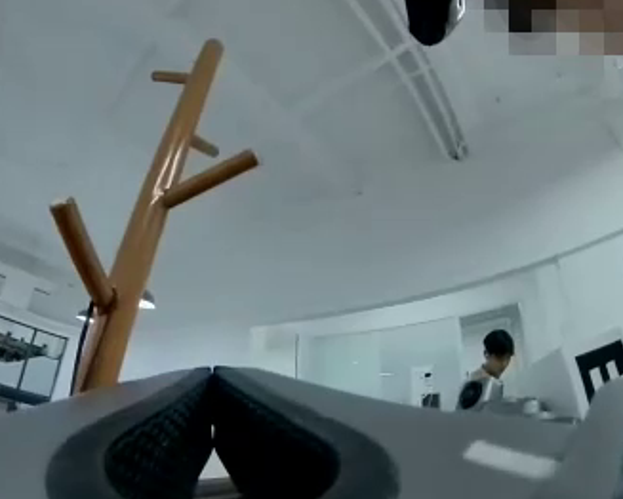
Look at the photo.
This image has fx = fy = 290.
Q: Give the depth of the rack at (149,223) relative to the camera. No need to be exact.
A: 0.22 meters
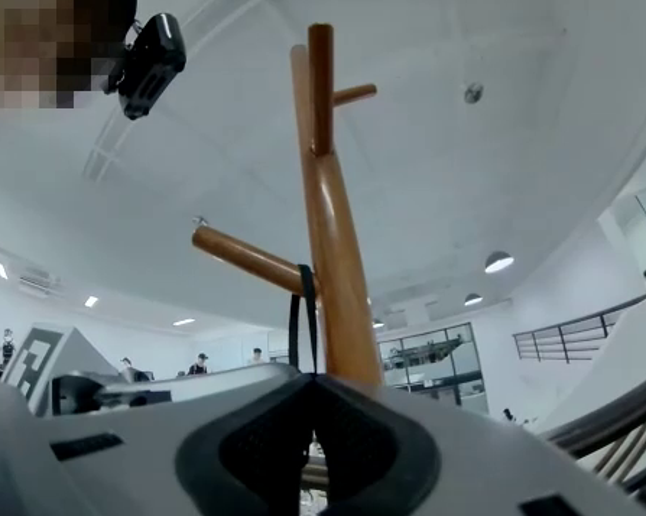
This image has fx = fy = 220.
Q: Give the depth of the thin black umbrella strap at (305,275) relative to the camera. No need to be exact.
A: 0.12 meters
